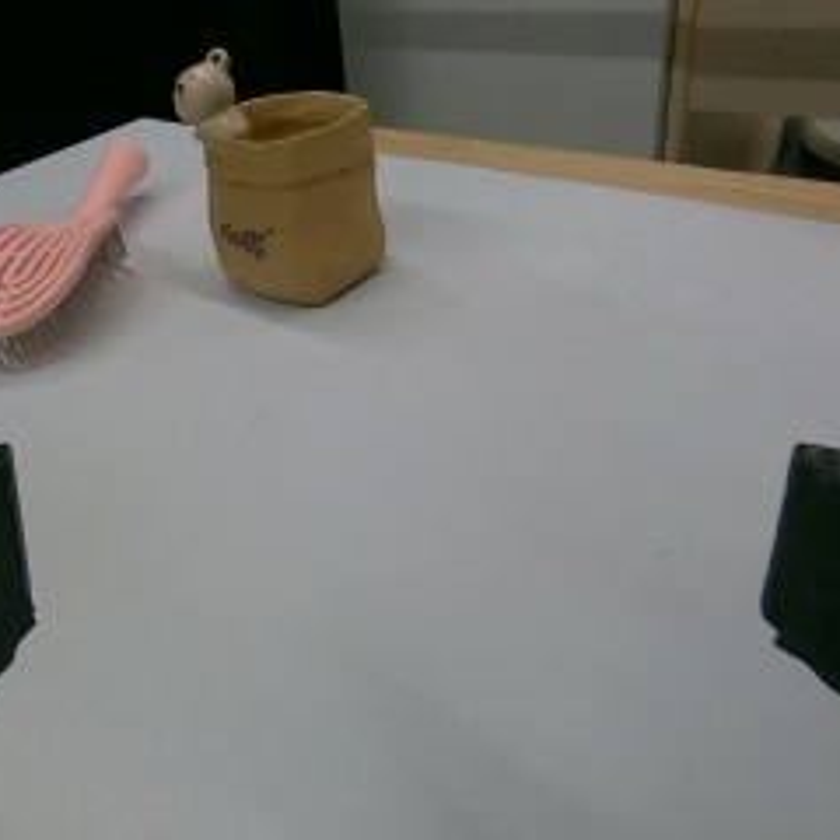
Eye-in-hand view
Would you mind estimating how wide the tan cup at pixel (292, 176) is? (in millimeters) About 74 mm, judging by the image.
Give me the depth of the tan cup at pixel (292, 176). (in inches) 12.4 in, roughly.
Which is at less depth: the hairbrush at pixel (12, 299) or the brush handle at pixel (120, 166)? Going with the hairbrush.
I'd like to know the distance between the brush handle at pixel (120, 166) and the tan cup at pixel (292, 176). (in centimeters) My estimate is 21.1 cm.
